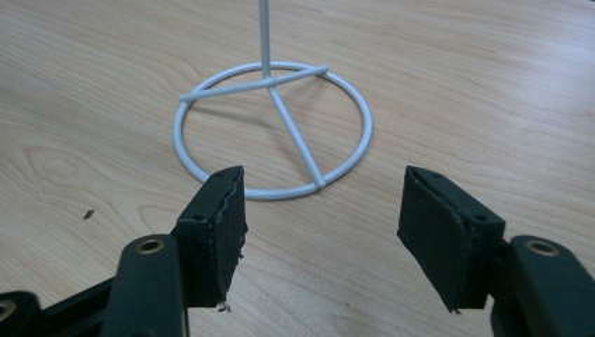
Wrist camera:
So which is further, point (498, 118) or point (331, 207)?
Probably point (498, 118).
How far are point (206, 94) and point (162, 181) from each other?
About 0.070 m.
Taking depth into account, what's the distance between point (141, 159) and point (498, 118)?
About 0.248 m, straight-line.
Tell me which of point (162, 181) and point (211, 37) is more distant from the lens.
I'd go with point (211, 37).
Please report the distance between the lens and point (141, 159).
Somewhere near 0.192 m.
